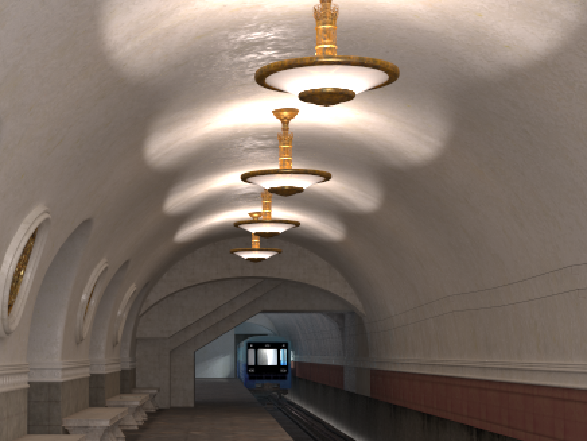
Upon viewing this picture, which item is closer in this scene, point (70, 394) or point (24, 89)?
point (24, 89)

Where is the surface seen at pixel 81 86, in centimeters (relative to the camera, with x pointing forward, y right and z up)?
(884, -158, 99)

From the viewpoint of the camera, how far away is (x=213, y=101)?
1216 centimetres

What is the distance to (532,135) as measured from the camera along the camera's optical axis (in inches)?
424

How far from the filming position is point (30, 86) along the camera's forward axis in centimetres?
780

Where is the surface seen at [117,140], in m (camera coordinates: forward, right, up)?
(11.41, -1.69, 0.76)

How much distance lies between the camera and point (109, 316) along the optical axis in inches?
813

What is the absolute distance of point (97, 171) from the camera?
11830mm

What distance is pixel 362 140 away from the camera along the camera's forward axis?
47.5ft

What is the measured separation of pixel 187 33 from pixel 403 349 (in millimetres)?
14844

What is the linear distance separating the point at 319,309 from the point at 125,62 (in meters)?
21.2

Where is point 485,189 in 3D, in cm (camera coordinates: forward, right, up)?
(1318, 206, 33)

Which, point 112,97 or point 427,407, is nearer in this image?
point 112,97

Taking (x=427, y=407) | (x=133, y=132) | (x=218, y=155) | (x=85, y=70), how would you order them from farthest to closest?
(x=427, y=407) → (x=218, y=155) → (x=133, y=132) → (x=85, y=70)

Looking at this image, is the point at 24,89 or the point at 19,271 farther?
the point at 19,271

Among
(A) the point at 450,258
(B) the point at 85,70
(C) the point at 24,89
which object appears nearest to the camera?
(C) the point at 24,89

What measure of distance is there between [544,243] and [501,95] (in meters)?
2.55

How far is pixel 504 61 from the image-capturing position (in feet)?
31.7

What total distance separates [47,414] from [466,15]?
26.4 feet

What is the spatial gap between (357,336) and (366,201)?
13.0 metres

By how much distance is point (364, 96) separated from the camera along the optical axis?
40.5ft

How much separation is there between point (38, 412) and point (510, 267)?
5978 millimetres

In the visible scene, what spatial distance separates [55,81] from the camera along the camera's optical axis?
8.22 metres
